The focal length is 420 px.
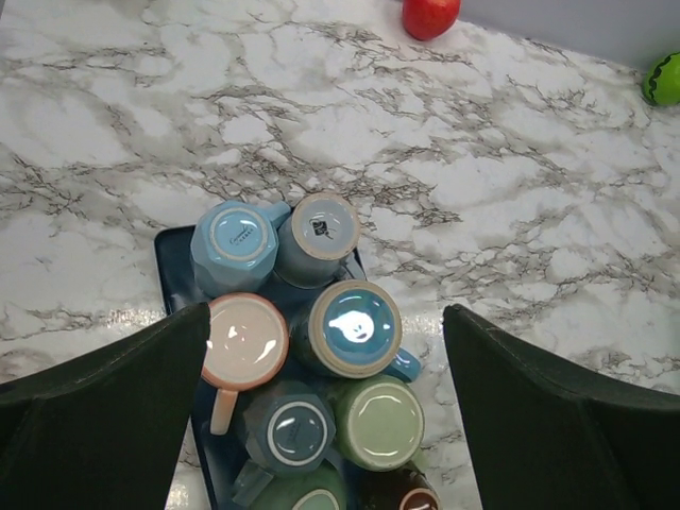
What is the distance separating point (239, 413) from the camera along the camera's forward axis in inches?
14.18

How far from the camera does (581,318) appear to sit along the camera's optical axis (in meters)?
0.564

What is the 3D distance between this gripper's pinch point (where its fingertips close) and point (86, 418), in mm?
83

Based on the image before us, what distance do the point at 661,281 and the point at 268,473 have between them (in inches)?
24.81

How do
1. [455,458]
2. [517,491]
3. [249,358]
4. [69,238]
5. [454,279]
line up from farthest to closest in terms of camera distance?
[454,279], [455,458], [69,238], [249,358], [517,491]

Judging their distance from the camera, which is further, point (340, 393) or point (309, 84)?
point (309, 84)

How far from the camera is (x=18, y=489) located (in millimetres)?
65

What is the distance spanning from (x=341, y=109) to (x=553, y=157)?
1.084 feet

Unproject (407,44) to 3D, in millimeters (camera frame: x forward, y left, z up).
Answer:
(592, -93, 309)

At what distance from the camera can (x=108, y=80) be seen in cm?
45.8

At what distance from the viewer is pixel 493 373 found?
0.100 m

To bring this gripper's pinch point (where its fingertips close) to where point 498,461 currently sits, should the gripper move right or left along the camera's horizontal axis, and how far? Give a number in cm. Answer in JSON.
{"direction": "right", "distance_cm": 4.3}

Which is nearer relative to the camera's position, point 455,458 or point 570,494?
point 570,494

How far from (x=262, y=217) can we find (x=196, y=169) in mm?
157

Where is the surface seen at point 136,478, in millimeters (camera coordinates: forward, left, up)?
(98, 49, -52)

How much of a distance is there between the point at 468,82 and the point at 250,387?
0.520m

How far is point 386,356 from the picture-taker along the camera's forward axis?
13.97 inches

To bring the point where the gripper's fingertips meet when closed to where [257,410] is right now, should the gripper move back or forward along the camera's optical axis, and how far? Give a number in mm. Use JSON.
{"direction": "forward", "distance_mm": 181}

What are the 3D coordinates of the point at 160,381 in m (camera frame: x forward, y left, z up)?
(0.111, 0.049, -0.033)

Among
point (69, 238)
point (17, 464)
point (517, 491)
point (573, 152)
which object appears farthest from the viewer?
point (573, 152)

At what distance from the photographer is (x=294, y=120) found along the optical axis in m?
0.512

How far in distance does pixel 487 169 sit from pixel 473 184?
1.40 inches

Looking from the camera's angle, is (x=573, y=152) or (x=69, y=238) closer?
(x=69, y=238)

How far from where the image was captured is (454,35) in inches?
24.45

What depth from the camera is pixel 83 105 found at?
1.458ft

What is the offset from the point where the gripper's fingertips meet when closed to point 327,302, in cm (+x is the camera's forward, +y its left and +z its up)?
(20.1, 0.6, -1.7)

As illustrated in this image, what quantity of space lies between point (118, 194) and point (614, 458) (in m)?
0.475
